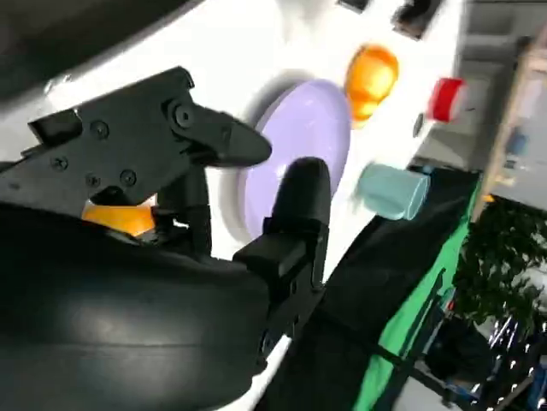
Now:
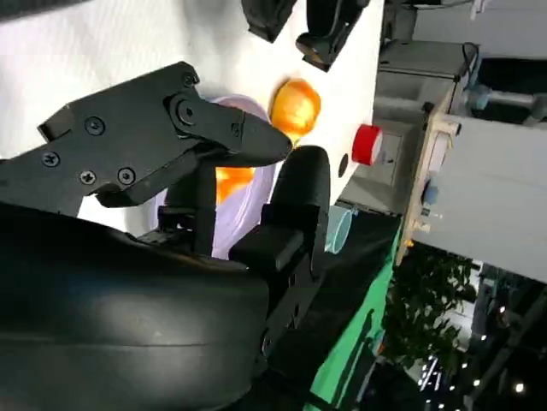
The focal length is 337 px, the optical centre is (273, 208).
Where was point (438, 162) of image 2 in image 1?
[529, 106]
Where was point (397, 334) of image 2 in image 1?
[469, 290]
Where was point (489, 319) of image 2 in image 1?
out of view
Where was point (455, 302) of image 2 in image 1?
[538, 260]
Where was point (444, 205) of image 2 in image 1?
[534, 157]
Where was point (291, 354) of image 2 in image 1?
[360, 308]
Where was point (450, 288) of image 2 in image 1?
[533, 246]
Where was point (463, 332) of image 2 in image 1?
[544, 292]
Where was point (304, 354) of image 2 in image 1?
[373, 309]
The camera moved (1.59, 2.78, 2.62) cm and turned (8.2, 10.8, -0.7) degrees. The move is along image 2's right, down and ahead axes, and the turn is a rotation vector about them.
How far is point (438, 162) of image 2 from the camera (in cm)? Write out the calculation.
Match in image 1: (529, 106)
Lens distortion: small
With the camera's turn undone = (529, 106) rotated by (-8.2, -10.8, 0.7) degrees = (436, 167)
Shift in y = 167 − 162 = 5 px, too small to triangulate
Depth by eye ≈ 210.8 cm
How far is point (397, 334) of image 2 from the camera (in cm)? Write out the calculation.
Match in image 1: (469, 290)
Lens distortion: small
With the camera's turn undone = (469, 290) rotated by (-8.2, -10.8, 0.7) degrees = (397, 336)
Shift in y = 336 − 334 = 2 px, too small to triangulate
Depth by eye ≈ 394.3 cm
